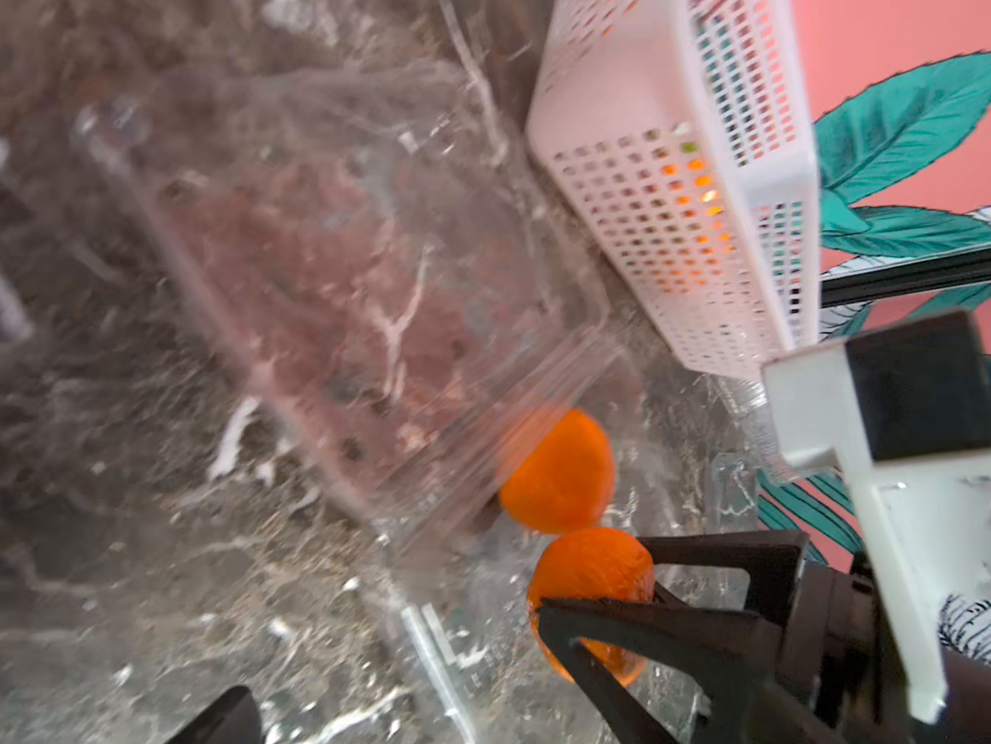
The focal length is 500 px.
If someone blew on the white basket at (670, 118) from the side facing away from the middle of the photo, which way would it drift in the image, left or right?

Left

Which half of a non-mirrored copy of this photo contains the part of the white basket at (670, 118), right or left?

Right

